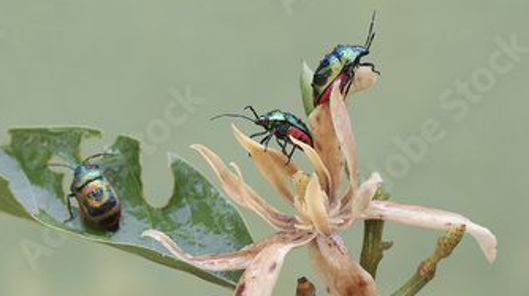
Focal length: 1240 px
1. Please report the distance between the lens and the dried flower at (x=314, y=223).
About 8.9 in.
